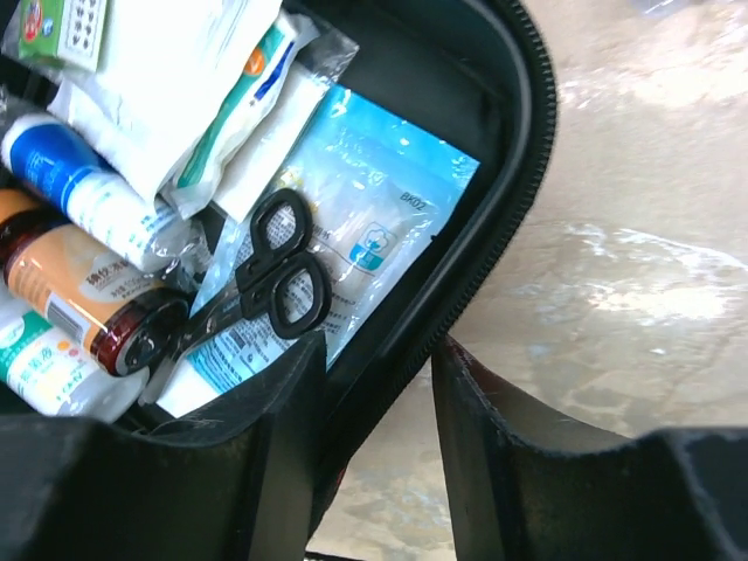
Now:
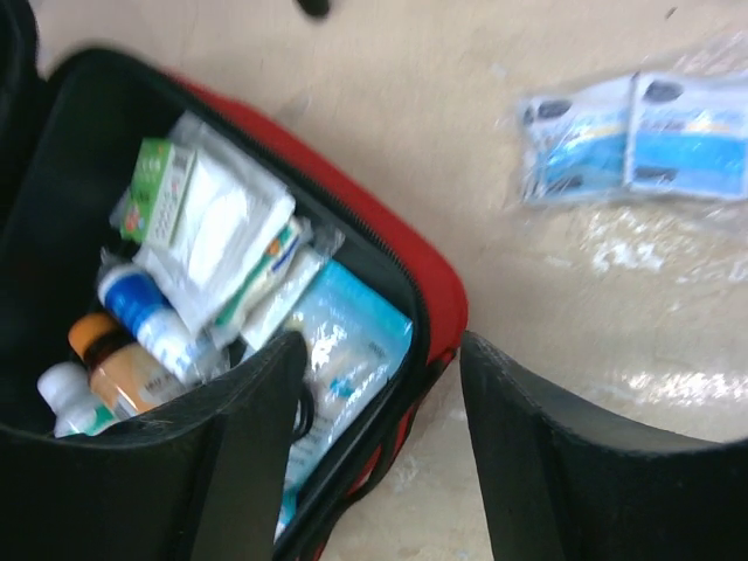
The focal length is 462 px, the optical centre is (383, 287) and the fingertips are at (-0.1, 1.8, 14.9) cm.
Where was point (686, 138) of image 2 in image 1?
out of view
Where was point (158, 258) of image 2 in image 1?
[85, 93]
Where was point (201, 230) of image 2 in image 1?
[145, 39]
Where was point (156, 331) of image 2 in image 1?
[94, 203]
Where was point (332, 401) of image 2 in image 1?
[354, 276]
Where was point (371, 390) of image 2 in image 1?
[409, 254]
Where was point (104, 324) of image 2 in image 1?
[19, 200]
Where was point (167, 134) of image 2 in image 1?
out of view
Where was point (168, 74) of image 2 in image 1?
out of view
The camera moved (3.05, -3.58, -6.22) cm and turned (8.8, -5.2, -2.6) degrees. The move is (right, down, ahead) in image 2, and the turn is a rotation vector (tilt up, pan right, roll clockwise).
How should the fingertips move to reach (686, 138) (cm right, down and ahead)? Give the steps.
Match in image 1: out of view, so can't triangulate
Depth by eye ≈ 18.9 cm
Right of the camera ≈ 12.6 cm
Down from the camera ≈ -6.2 cm
Offset = (right, down, depth) − fingertips = (12.6, -6.2, 18.9) − (-0.1, 1.8, 14.9) = (12.7, -8.0, 4.0) cm
Between the fingers? no
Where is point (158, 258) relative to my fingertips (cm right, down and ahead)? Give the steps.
Match in image 1: (85, 93)
Lens distortion: small
Corrected for the turn = (85, 93) rotated by (-8.8, 5.2, 2.6) degrees = (161, 168)
Parallax in y = 168 − 258 = -90 px
Pixels from centre = 168 − 287 = -119 px
Depth = (focal length × move down − pixels from centre × move ahead) / parallax = (462 × (-3.58) − (-119) × (-6.22)) / (-90) = (-1653.96 − 740.18) / (-90) = -2394.14 / (-90) = 26.6 cm
Right of the camera = (x − centre x) × depth / focal length = (158 − 383) × 26.6 / 462 = -13.0 cm
Down from the camera = (y − centre y) × depth / focal length = (258 − 287) × 26.6 / 462 = -1.7 cm
Offset = (right, down, depth) − fingertips = (-13.0, -1.7, 26.6) − (-0.1, 1.8, 14.9) = (-12.9, -3.5, 11.7) cm
Between the fingers? no
